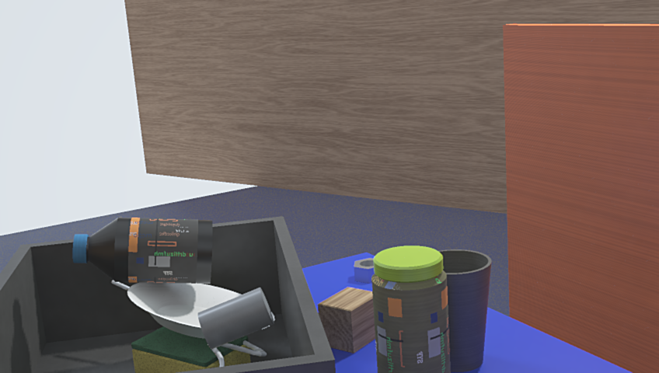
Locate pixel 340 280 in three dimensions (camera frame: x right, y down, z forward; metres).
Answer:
(0.015, 0.125, 1.094)

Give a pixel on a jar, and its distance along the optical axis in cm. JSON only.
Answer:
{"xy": [410, 311], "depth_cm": 73.0}

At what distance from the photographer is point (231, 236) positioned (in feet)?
3.148

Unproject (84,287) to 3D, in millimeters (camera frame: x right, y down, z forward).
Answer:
(-282, 116, 947)

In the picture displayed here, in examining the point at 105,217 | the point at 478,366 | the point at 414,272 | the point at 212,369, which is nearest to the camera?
the point at 212,369

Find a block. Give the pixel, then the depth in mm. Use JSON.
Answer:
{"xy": [348, 319], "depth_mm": 867}

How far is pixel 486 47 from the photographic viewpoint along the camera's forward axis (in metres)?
4.450

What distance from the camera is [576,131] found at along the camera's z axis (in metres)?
1.175

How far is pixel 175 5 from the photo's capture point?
5784 mm

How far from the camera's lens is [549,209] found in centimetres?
125.2

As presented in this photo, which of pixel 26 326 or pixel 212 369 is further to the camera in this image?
pixel 26 326

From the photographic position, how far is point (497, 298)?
341.1cm

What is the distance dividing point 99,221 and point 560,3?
9.778ft

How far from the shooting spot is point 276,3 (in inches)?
206.43

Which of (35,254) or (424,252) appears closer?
(424,252)

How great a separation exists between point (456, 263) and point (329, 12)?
4.320 m

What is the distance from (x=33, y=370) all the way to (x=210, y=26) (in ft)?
16.220

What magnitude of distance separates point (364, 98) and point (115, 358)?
4.192 meters

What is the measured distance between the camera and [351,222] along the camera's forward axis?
4.662 m
